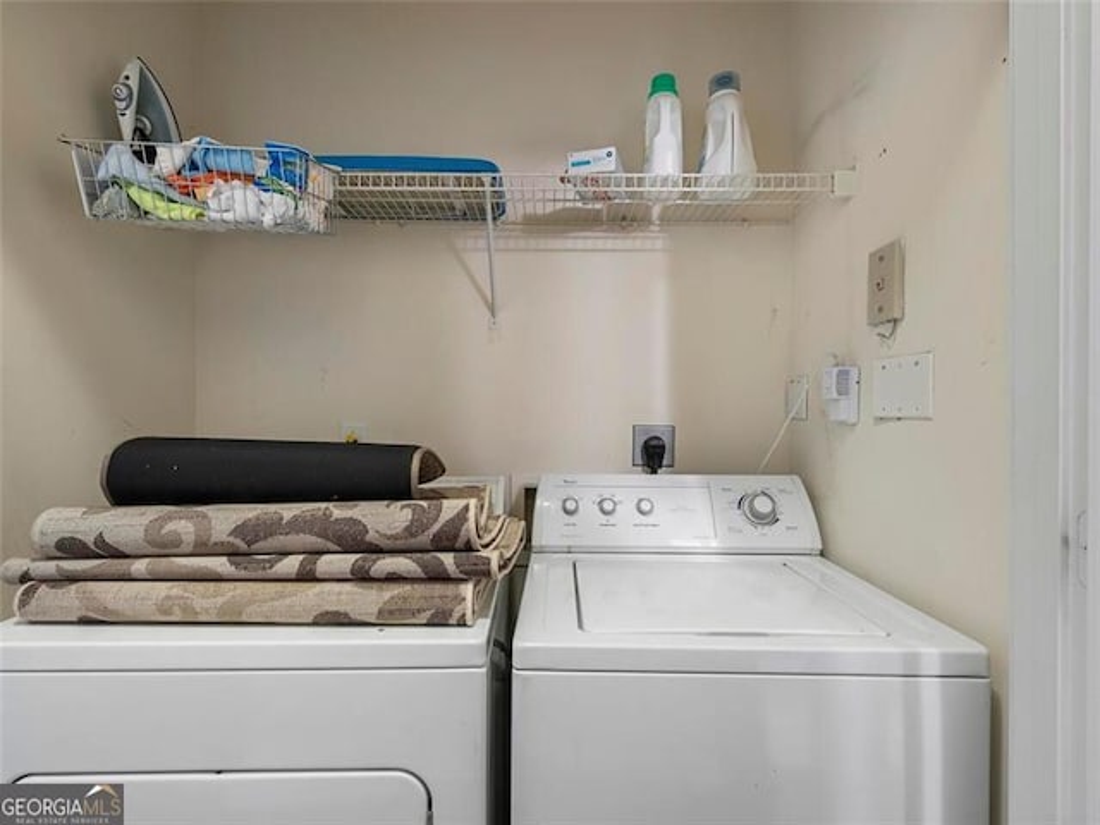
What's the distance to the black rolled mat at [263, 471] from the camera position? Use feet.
3.4 feet.
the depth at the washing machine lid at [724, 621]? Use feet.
3.2 feet.
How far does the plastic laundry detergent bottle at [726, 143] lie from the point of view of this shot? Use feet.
4.6 feet.
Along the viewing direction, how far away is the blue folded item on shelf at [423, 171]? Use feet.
4.5 feet.
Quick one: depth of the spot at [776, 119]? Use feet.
5.4 feet.
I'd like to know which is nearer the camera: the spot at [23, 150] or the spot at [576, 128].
The spot at [23, 150].
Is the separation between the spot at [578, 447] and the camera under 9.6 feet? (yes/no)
Yes.
